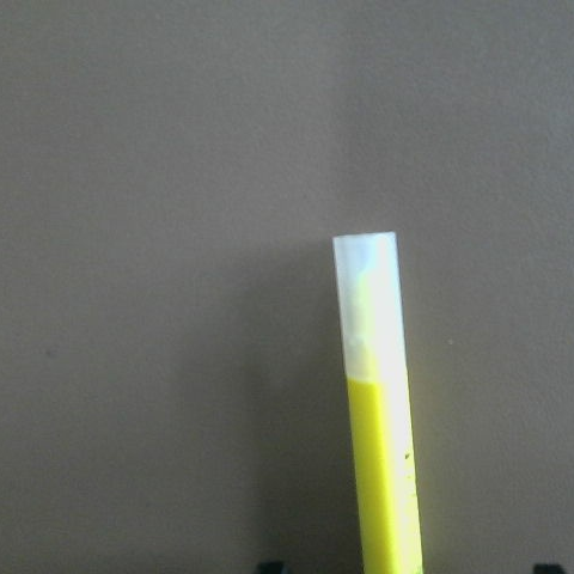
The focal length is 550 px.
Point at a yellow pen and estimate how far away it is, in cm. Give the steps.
Pixel: (365, 257)
Endpoints: (349, 407), (407, 402)
Apparent span = sqrt((407 - 349)^2 + (407 - 402)^2) = 58 px
Actual span ≈ 1.5 cm
Distance = focal length * actual span / apparent span = 550 * 1.5 / 58 = 14.2 cm
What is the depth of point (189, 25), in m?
0.14
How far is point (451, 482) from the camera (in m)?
0.15
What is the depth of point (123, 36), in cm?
13.8
